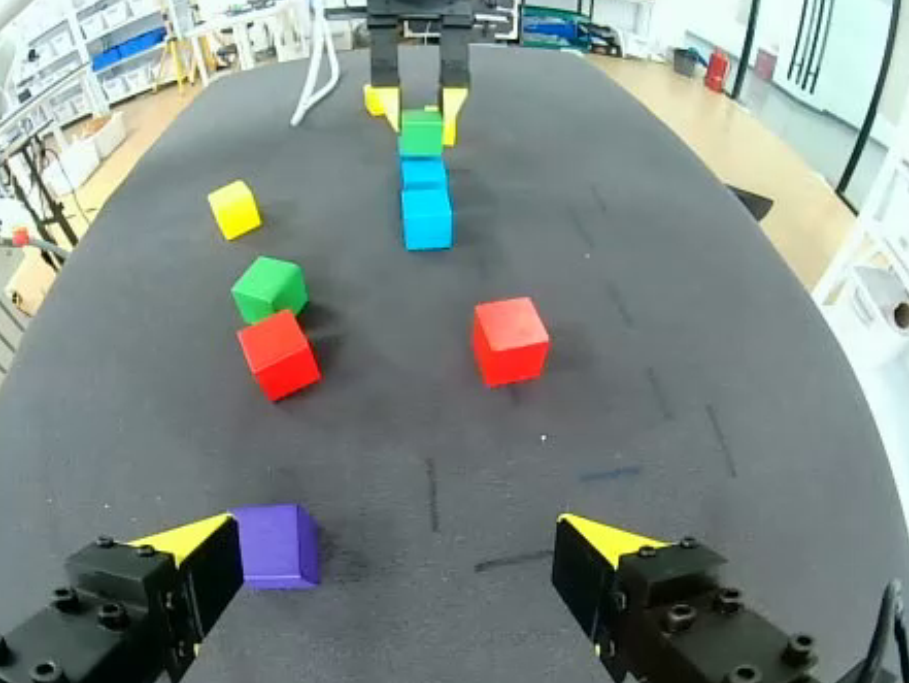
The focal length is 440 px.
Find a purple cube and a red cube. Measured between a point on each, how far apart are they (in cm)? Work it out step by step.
Purple cube: at (279, 533), depth ≈ 15.1 cm
Red cube: at (512, 343), depth ≈ 19.9 cm
Offset in the image plane ≈ 12.2 cm
Depth offset = 19.9 - 15.1 = 4.8 cm
Total distance = √(offset in the image plane² + depth offset²) = √(12.2² + 4.8²) = 13.1 cm
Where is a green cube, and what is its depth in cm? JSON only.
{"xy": [268, 289], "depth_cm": 22.8}
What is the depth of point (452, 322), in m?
0.247
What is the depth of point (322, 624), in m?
0.157
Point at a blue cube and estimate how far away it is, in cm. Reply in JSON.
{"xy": [425, 207], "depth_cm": 26.6}
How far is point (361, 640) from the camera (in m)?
0.153
